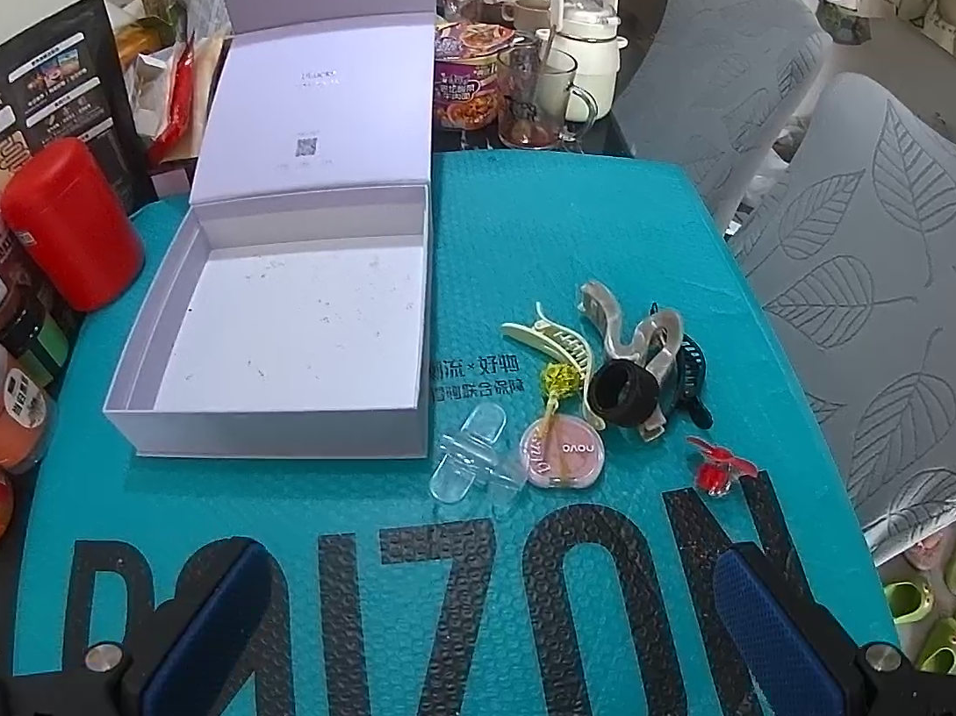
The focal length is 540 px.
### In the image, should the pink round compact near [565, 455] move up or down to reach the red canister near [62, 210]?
up

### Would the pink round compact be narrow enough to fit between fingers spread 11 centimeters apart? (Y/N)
Y

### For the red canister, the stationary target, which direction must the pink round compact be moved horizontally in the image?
left

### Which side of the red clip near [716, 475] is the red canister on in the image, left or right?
left

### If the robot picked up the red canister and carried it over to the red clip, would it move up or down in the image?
down

